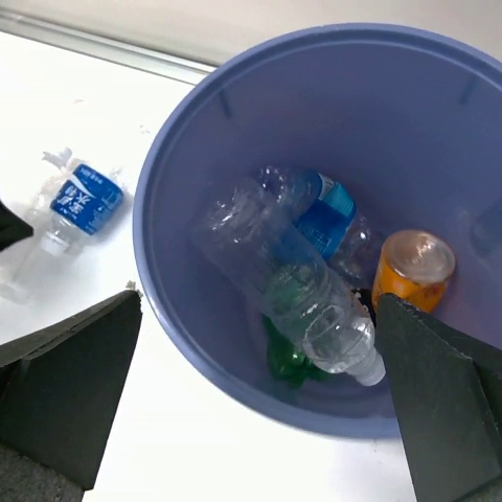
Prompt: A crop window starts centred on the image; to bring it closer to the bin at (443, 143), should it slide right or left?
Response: Right

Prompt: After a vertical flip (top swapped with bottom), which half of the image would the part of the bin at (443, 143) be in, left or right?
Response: Right

